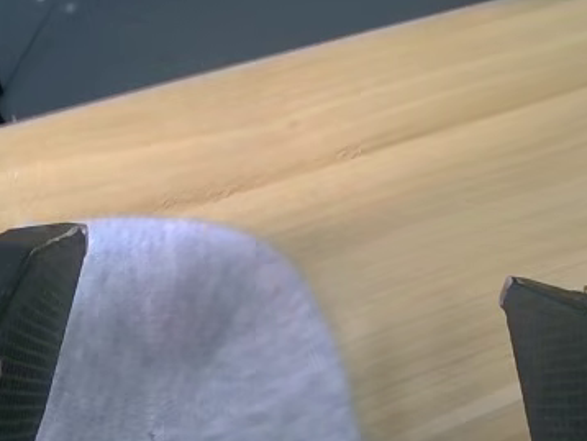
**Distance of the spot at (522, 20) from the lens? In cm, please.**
Approx. 23.9 cm

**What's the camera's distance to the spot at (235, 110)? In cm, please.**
Approx. 20.6 cm

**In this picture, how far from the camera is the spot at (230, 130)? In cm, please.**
Approx. 20.3 cm

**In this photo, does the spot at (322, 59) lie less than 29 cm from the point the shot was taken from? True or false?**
True

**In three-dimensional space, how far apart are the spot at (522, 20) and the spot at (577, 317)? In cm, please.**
Approx. 17.9 cm

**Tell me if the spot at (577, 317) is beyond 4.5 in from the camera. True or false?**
False

